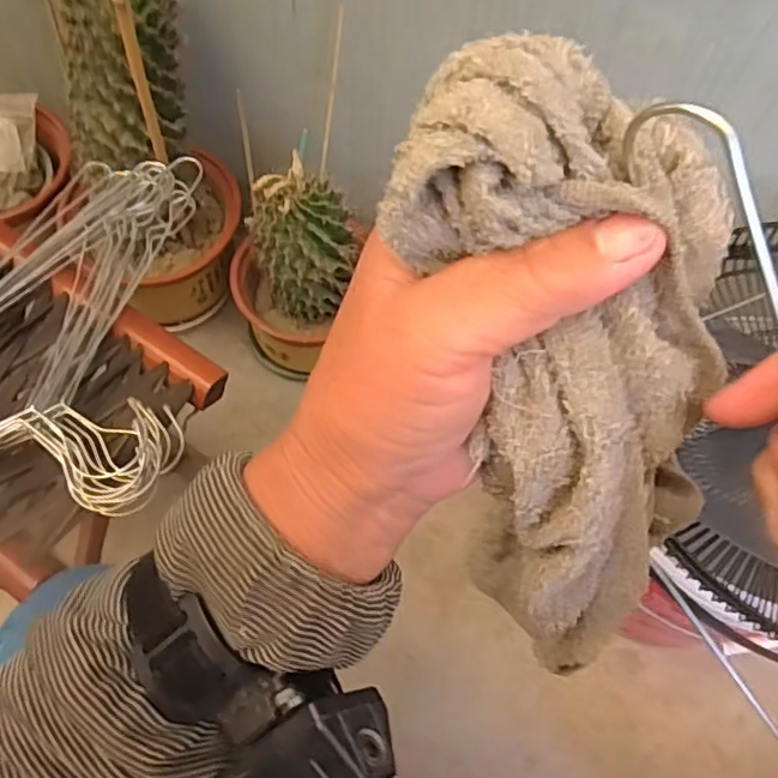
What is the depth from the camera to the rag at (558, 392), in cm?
19.7
